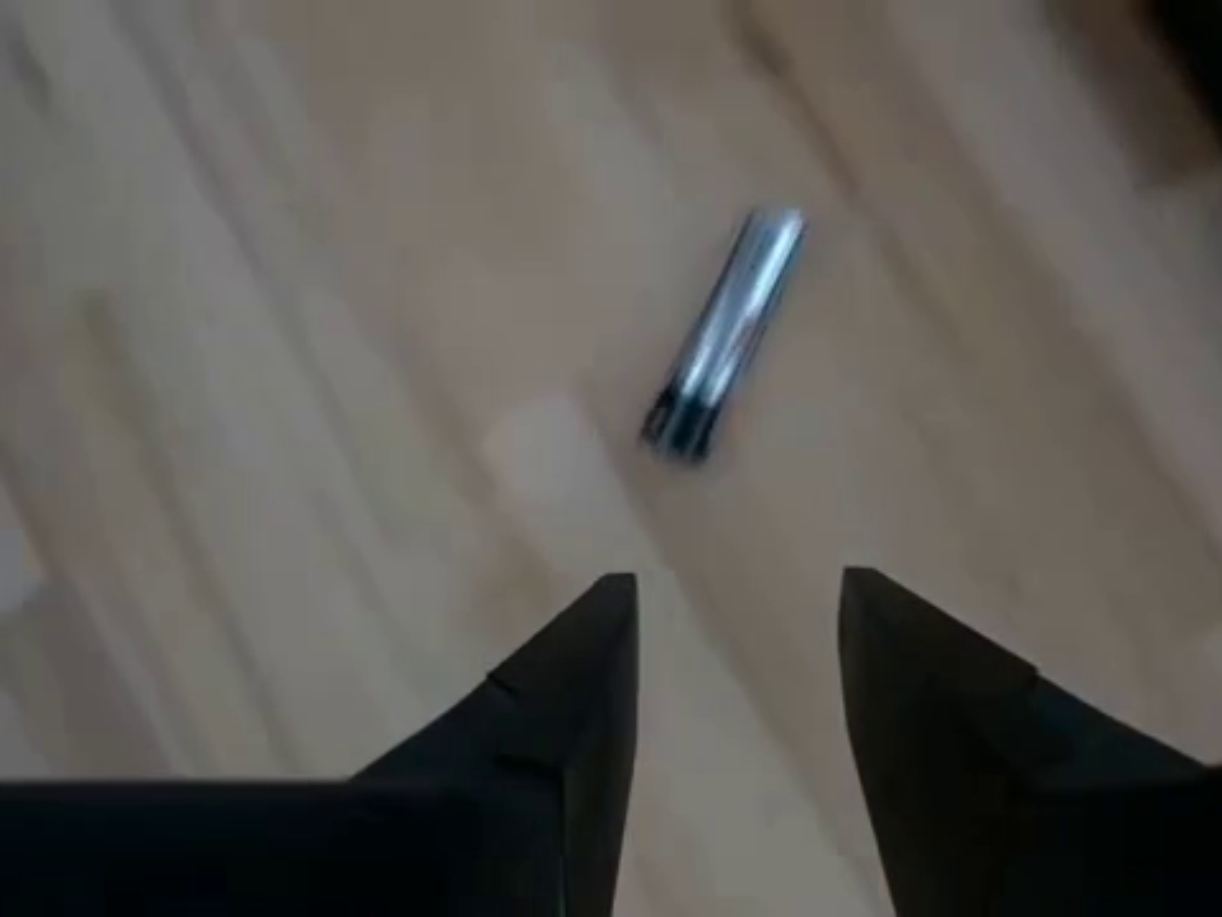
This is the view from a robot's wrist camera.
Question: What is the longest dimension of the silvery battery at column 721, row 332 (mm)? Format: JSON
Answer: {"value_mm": 50}

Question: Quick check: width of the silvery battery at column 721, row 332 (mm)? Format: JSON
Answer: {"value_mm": 13}

